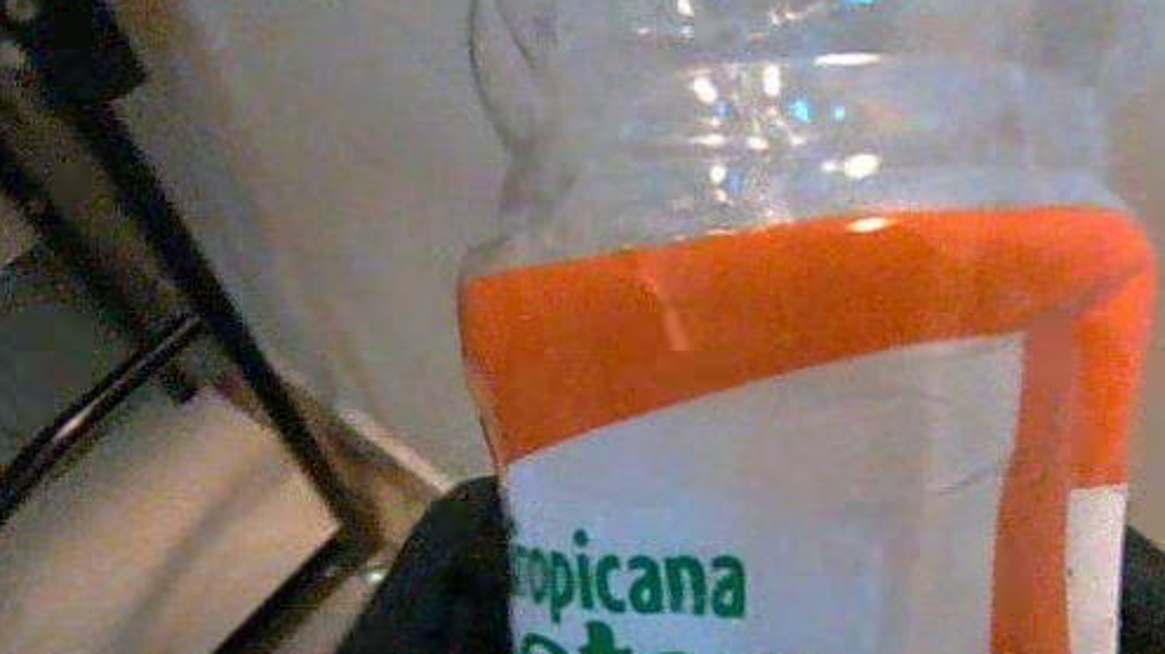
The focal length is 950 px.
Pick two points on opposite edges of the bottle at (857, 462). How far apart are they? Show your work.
True size: about 4.4 cm
Edges: (497, 462), (1126, 462)
Size in pixels = 1126 - 497 = 629 px
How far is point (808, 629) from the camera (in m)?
0.062
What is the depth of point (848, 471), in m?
0.060
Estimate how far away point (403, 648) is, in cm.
7.0
